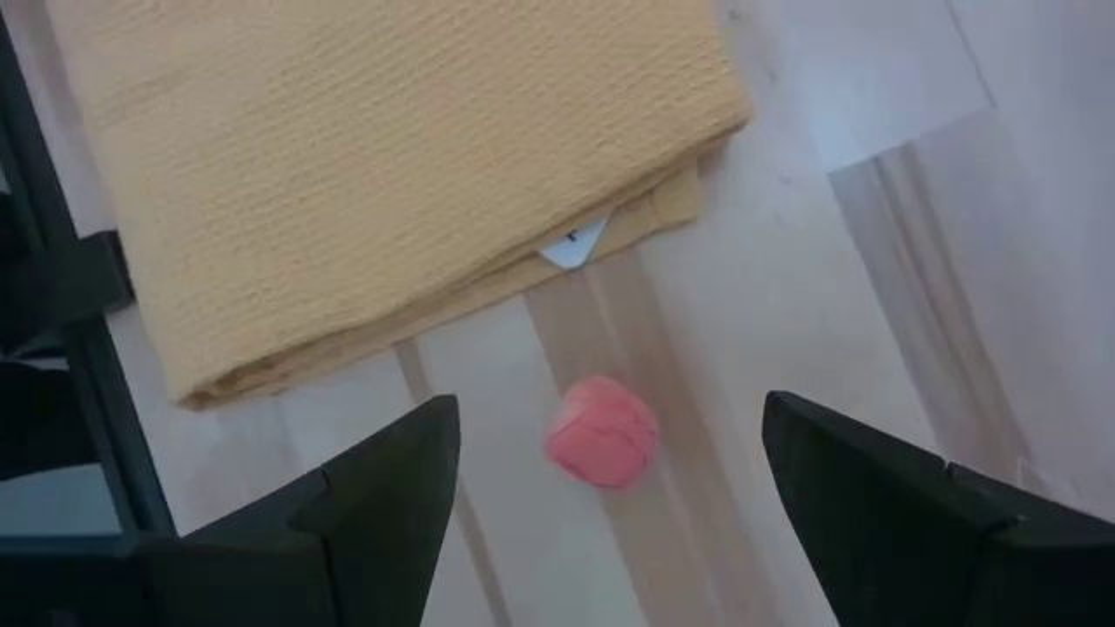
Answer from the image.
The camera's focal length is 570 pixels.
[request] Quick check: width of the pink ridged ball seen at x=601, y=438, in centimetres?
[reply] Approximately 2.6cm.
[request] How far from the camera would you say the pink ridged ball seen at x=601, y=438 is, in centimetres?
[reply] Approximately 14.1cm.
